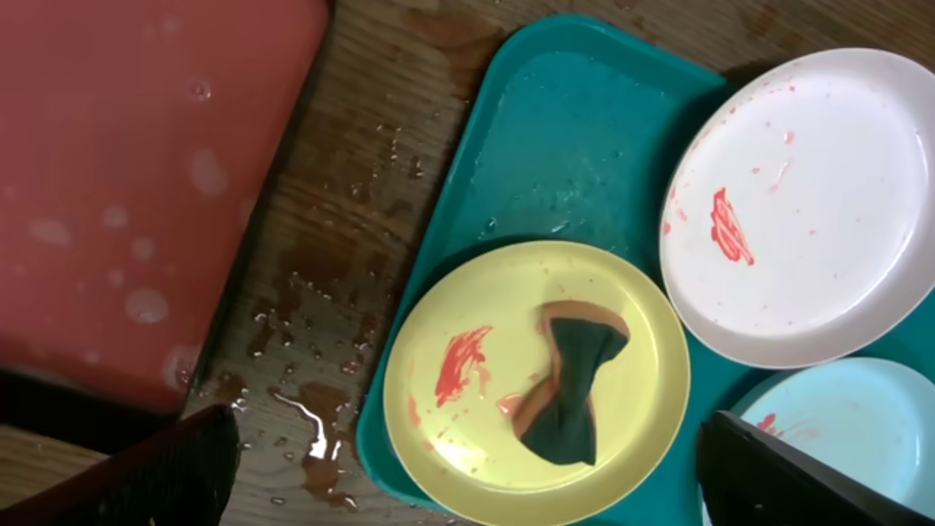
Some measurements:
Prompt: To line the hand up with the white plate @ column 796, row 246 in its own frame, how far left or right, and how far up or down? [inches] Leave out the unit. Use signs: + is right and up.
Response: 8.1, -1.9

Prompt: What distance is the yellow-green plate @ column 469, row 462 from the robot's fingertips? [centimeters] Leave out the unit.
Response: 23.2

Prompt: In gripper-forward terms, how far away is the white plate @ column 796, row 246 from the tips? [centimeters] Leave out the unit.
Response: 19.9

